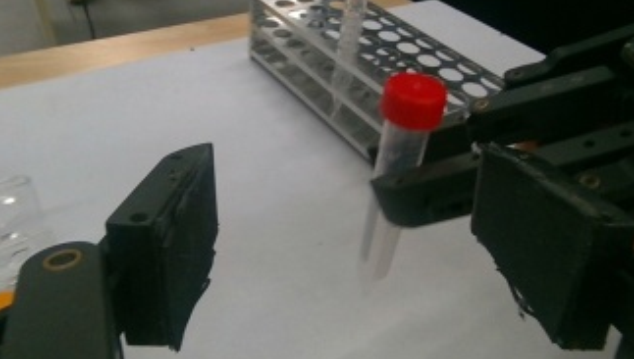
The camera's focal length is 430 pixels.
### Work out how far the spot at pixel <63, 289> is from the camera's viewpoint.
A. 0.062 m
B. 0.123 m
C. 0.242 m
A. 0.062 m

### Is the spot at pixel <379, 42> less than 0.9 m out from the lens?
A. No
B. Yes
B. Yes

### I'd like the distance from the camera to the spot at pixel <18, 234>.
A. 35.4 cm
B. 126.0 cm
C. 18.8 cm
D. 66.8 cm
C. 18.8 cm

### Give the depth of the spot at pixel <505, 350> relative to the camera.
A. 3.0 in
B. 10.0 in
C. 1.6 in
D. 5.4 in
B. 10.0 in

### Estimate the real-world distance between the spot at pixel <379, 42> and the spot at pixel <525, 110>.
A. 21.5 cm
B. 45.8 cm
A. 21.5 cm

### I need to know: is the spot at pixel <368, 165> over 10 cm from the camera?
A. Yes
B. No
A. Yes

